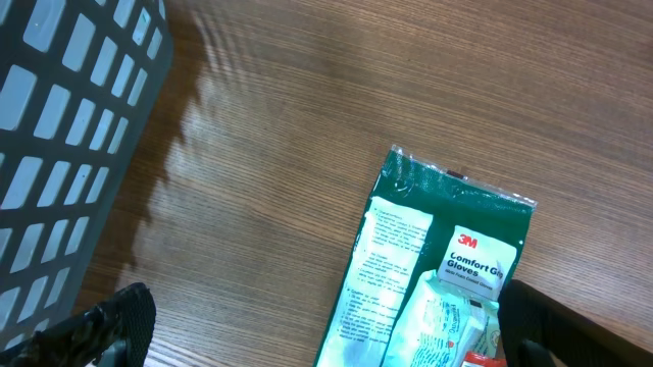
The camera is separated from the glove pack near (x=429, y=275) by 0.264m.
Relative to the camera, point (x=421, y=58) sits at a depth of 0.296m.
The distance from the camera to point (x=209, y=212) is 0.280m.
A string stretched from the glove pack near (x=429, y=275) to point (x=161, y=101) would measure 0.268m.
